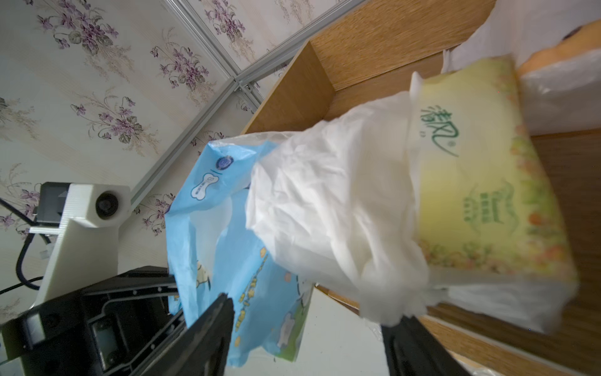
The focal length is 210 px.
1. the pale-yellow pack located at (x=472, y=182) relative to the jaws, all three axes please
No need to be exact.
right 70 mm, up 51 mm and forward 16 mm
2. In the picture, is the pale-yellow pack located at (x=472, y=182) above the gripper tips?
yes
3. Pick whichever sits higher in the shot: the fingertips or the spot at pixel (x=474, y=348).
the fingertips
